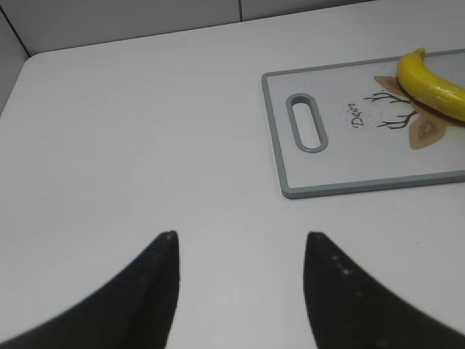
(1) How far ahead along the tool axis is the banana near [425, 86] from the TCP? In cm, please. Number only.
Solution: 35.3
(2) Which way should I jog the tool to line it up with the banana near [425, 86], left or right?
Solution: right
